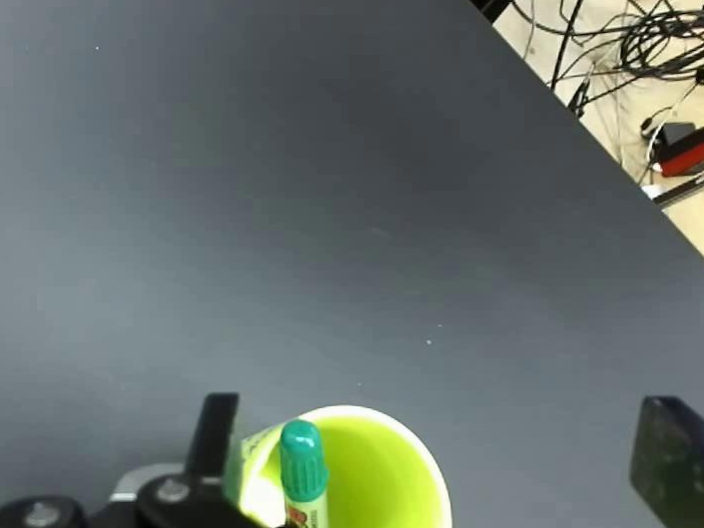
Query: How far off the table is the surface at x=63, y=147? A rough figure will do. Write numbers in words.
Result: Zero millimetres.
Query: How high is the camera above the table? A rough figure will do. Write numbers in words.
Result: Three hundred forty-seven millimetres.
